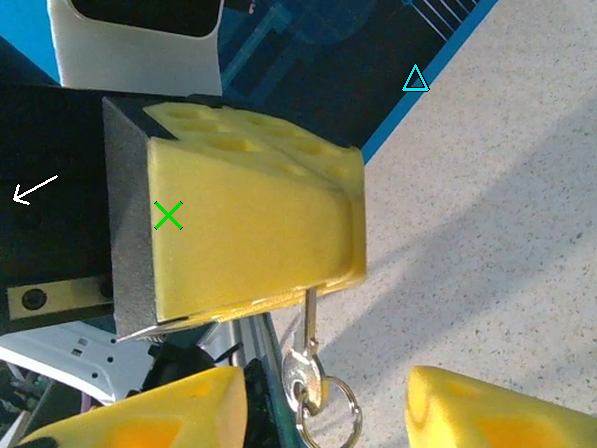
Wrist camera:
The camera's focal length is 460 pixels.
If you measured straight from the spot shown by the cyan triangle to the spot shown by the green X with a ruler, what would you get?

~29.4 inches

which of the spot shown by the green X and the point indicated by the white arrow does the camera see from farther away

the point indicated by the white arrow

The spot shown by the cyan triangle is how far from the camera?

~29.8 inches

